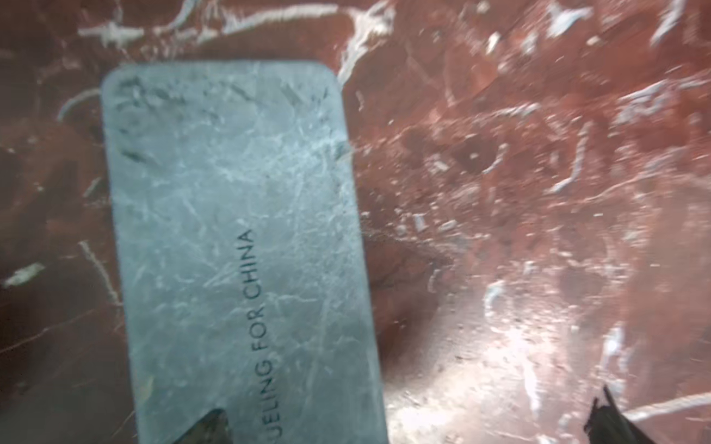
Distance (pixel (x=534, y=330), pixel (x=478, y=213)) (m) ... 0.055
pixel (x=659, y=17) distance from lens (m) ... 0.161
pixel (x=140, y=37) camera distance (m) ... 0.144
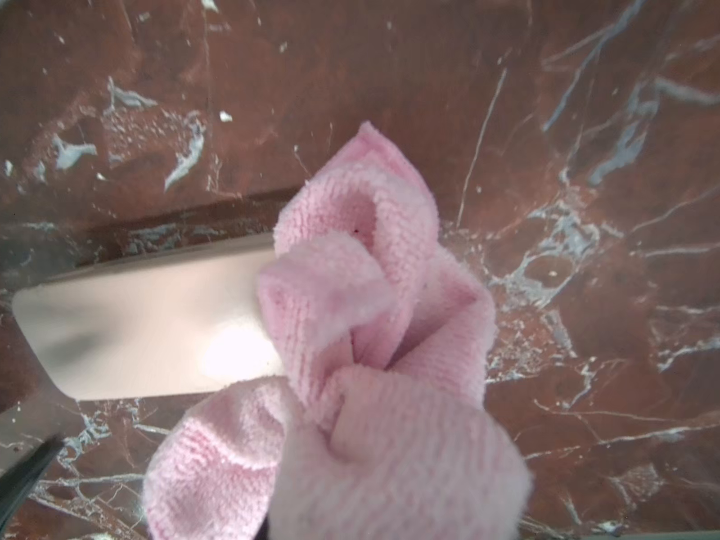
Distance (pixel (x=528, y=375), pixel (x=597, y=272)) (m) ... 0.062
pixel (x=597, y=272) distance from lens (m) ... 0.157
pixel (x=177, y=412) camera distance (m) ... 0.201
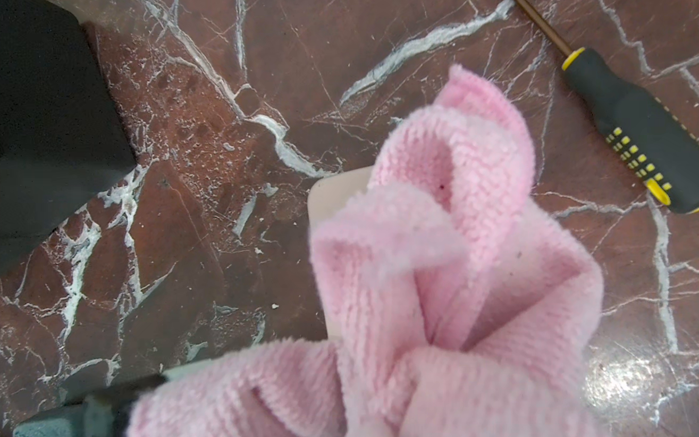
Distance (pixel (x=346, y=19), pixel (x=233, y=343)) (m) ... 0.236
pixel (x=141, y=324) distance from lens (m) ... 0.332
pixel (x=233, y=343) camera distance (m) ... 0.292
